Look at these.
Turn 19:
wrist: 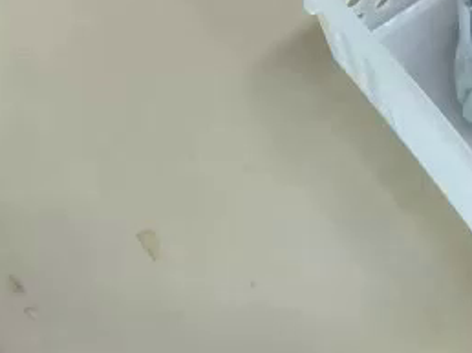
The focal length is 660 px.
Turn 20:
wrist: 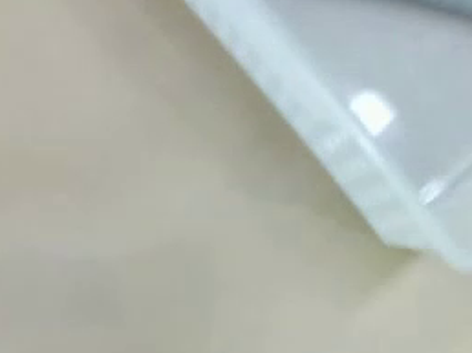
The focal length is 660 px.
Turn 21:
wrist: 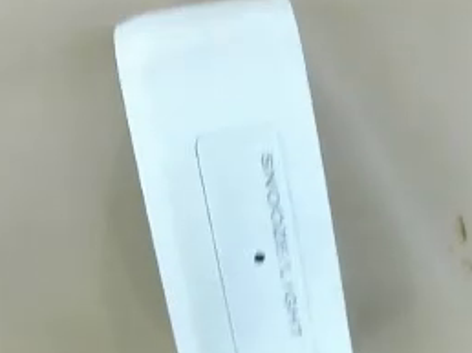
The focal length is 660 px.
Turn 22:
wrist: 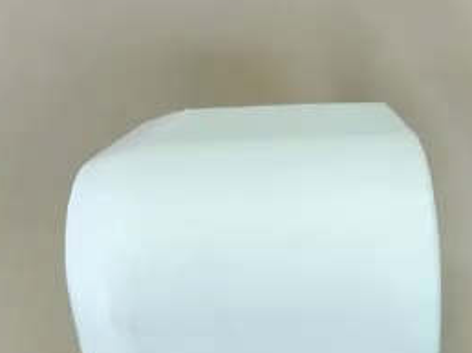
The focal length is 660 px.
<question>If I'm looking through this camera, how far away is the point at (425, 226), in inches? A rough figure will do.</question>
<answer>3 inches.</answer>
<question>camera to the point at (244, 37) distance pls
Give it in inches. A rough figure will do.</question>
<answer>7 inches.</answer>
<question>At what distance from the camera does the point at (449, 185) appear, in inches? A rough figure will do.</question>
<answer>7 inches.</answer>
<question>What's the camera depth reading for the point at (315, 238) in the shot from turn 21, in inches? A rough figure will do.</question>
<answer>7 inches.</answer>
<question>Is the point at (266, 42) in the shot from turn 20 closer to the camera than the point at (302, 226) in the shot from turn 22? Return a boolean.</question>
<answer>False</answer>
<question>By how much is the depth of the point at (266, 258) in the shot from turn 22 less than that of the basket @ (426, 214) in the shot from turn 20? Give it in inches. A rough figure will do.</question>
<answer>5 inches.</answer>
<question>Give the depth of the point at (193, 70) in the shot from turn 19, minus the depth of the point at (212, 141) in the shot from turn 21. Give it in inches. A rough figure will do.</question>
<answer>4 inches.</answer>
